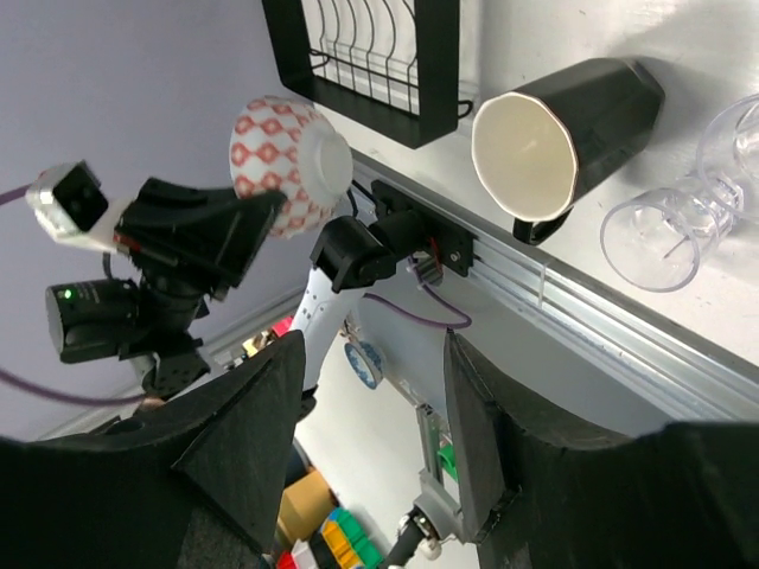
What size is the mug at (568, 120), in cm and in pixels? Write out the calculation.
Actual span: about 12.3 cm
Opposite edges: (491, 193), (633, 61)
Span in the image = sqrt((633 - 491)^2 + (193 - 61)^2) = 194 px
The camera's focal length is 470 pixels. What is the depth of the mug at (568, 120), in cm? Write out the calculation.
Distance from the camera = focal length * actual span / span in the image = 470 * 12.3 / 194 = 29.8 cm
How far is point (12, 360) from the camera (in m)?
0.673
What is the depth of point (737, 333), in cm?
34.4
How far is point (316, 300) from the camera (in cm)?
59.3
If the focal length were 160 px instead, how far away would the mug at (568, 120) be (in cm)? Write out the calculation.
Distance from the camera = focal length * actual span / span in the image = 160 * 12.3 / 194 = 10.1 cm
